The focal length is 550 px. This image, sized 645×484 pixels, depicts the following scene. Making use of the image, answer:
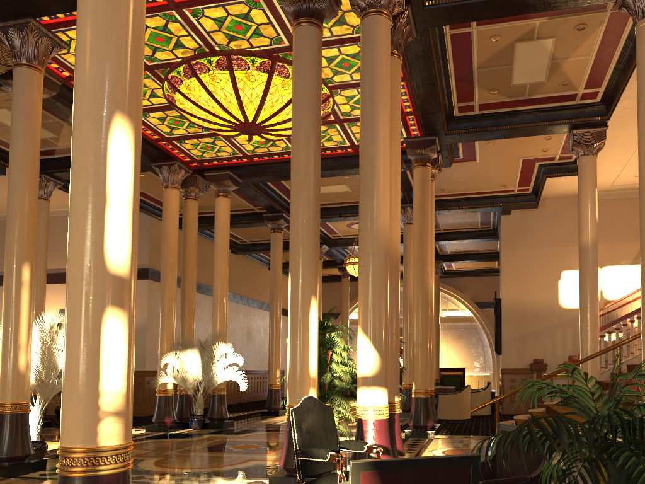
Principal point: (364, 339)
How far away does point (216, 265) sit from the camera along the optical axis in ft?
41.4

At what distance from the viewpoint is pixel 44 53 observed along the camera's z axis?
24.3ft

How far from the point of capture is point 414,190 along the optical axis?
1096cm

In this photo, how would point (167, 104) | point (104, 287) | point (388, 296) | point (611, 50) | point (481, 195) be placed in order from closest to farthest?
1. point (104, 287)
2. point (388, 296)
3. point (611, 50)
4. point (167, 104)
5. point (481, 195)

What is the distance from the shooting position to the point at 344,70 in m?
8.94

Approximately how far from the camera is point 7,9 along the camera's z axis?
694 centimetres

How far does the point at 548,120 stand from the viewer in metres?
10.3

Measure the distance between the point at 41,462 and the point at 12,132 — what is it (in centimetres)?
438

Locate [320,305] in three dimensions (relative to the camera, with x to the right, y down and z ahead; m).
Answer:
(-1.67, -1.25, 19.97)

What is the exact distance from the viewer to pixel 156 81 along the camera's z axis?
9.24 m

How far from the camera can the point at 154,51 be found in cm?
836

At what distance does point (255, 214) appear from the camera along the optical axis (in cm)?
1697

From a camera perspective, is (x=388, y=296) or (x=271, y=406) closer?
(x=388, y=296)

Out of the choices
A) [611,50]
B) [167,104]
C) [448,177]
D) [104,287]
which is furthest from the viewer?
[448,177]

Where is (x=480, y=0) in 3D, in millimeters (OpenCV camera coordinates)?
(1369, -4225, 6823)

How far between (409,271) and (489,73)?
6.62m

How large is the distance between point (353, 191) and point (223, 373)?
20.7 feet

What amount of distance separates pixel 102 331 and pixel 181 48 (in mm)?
7119

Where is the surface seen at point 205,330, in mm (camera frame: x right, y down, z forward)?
(-5686, -322, 19449)

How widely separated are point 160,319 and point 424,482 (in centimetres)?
1064

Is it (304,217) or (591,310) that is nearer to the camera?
(304,217)

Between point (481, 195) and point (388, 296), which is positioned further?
point (481, 195)

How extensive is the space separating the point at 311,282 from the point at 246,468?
2.78m
